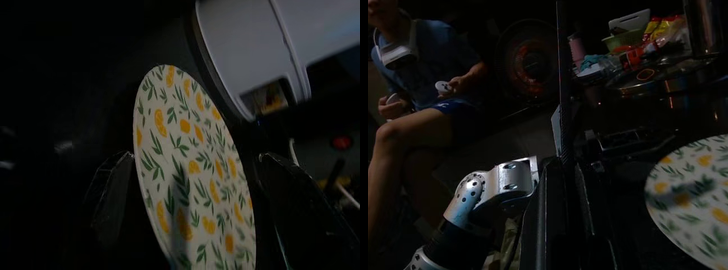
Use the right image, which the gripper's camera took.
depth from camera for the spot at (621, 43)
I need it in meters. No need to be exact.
1.03 m
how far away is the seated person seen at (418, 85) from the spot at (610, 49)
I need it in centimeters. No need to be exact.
97 cm
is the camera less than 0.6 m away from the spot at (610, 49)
No
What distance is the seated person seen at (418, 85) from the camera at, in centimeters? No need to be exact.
115 cm
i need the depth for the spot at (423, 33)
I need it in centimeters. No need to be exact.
108 cm
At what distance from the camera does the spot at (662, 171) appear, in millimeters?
280 mm
